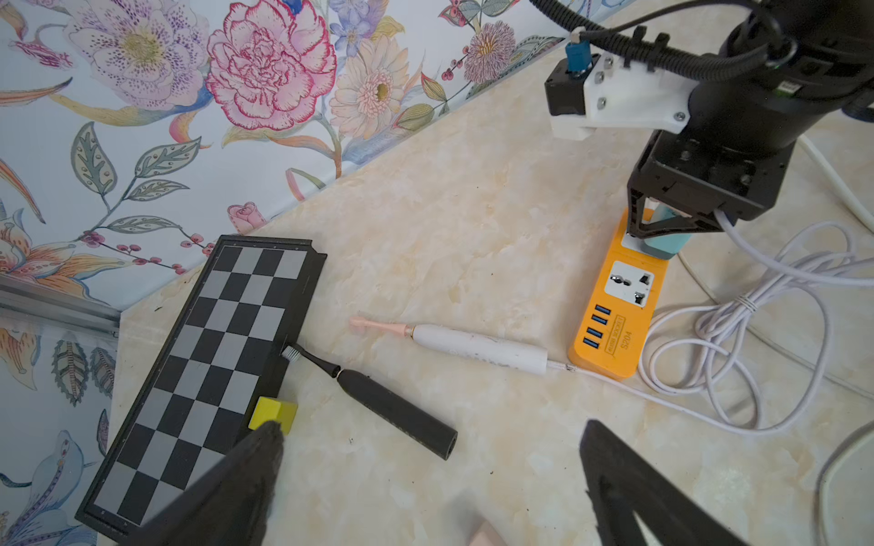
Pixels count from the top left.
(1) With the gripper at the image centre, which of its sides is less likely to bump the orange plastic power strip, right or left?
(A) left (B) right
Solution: (A) left
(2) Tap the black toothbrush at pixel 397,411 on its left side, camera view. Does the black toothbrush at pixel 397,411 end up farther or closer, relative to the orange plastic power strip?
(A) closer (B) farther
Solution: (A) closer
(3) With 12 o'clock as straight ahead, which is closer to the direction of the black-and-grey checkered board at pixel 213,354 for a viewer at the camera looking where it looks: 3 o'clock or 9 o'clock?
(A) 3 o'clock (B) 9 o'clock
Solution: (B) 9 o'clock
